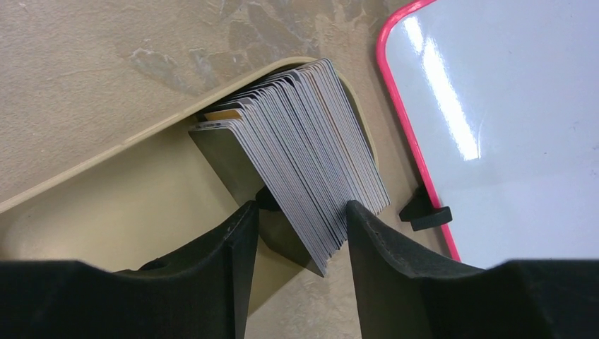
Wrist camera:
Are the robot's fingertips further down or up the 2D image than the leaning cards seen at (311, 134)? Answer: In the 2D image, the robot's fingertips appear further down.
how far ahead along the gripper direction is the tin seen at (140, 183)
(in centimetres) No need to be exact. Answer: 1 centimetre.
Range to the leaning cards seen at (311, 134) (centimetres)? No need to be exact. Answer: 13 centimetres.
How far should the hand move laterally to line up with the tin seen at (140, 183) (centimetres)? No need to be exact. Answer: Left 8 centimetres.
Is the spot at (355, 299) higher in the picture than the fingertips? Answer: No.
